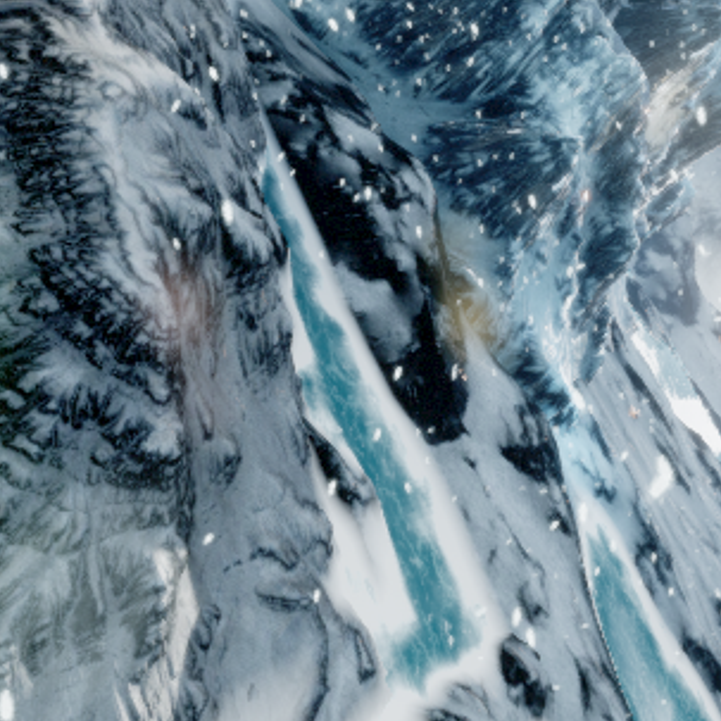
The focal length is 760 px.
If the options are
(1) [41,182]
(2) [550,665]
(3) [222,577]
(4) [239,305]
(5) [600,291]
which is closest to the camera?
(1) [41,182]

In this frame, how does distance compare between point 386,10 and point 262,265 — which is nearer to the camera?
point 262,265

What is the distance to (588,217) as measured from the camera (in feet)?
62.2

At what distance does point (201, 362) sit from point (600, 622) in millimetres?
10392

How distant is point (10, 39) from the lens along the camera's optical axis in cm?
490

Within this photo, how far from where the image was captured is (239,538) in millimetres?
5997

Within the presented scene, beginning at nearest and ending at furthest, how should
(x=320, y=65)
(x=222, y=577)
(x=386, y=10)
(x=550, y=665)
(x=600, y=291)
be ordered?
(x=222, y=577) < (x=550, y=665) < (x=320, y=65) < (x=386, y=10) < (x=600, y=291)

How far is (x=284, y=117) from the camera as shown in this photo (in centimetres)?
1138

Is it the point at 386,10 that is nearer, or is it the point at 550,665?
the point at 550,665

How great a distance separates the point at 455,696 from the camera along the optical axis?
799 cm

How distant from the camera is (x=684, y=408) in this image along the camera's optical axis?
1827 inches

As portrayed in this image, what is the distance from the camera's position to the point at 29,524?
392 centimetres

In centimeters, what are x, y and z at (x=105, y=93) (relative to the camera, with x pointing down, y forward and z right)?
(-177, 491, -169)

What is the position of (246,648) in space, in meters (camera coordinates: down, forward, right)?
(2.11, 5.76, -0.85)

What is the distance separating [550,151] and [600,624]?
29.9ft

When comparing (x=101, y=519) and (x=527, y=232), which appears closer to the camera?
(x=101, y=519)

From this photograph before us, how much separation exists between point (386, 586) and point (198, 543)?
3.16m

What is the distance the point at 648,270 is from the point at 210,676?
207ft

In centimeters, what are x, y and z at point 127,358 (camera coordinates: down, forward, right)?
(-2, 436, -134)

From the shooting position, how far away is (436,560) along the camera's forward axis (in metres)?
9.58

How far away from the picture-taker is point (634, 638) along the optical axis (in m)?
15.0

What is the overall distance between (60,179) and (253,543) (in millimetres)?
3183

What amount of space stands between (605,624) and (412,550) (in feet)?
20.7
